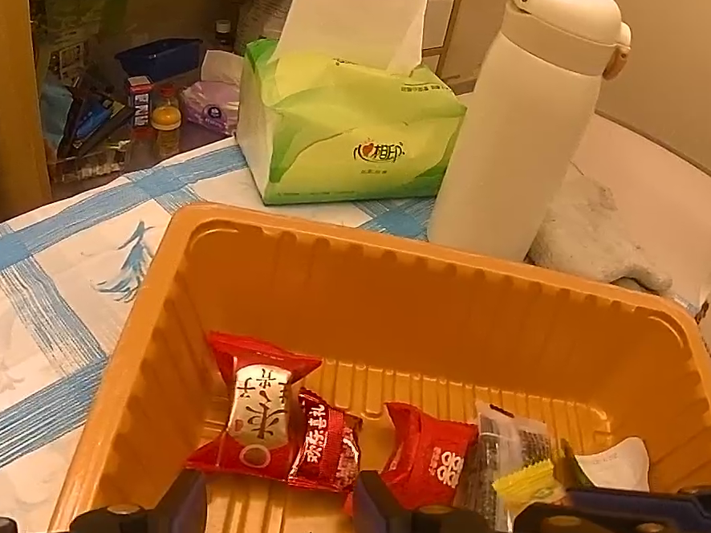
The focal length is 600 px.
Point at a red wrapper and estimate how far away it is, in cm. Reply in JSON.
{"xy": [259, 439], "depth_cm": 24.2}
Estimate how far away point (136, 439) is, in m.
0.20
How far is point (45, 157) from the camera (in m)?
0.76
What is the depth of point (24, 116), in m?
0.73
